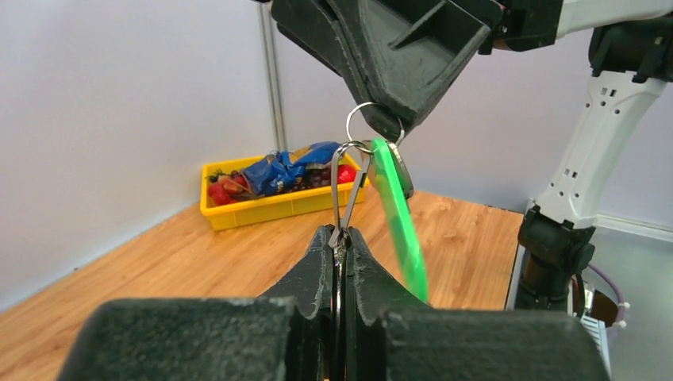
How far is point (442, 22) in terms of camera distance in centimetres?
14.8

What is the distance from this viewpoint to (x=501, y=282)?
1.899 feet

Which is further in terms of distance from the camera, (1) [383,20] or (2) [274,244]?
(2) [274,244]

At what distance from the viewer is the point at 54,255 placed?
2.061ft

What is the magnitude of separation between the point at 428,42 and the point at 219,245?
0.64m

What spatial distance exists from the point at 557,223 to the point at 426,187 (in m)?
0.46

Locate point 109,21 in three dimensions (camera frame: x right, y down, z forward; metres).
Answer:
(-0.431, -0.319, 0.628)

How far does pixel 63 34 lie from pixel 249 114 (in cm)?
45.5

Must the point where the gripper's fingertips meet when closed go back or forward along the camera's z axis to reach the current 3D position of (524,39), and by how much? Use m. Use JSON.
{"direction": "forward", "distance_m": 0.104}

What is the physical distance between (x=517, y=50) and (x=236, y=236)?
2.010 feet

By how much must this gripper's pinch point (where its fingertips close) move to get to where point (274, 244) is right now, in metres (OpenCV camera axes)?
(-0.136, 0.085, 0.538)

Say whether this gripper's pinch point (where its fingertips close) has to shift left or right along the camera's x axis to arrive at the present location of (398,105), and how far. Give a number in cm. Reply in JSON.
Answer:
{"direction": "right", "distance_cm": 1.8}

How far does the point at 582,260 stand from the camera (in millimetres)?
468

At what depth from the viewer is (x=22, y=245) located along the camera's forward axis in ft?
1.92

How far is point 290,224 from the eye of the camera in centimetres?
75.1

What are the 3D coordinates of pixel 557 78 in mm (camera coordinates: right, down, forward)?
(425, -229, 670)

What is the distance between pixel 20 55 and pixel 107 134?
172 mm

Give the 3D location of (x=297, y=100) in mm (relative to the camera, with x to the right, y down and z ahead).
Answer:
(-135, -277, 1017)

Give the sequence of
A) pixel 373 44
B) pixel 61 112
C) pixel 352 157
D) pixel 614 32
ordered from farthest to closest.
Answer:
pixel 352 157
pixel 61 112
pixel 614 32
pixel 373 44

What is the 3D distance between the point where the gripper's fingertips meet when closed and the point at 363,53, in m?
0.07

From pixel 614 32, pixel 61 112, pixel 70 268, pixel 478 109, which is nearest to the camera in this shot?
pixel 614 32

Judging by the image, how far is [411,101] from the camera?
0.10m

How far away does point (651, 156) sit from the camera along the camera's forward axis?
0.65 metres

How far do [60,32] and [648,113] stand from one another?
1.05 m

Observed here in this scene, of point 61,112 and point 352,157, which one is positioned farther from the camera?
point 352,157

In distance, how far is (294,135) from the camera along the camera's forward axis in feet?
3.56

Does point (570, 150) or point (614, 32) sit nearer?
point (614, 32)
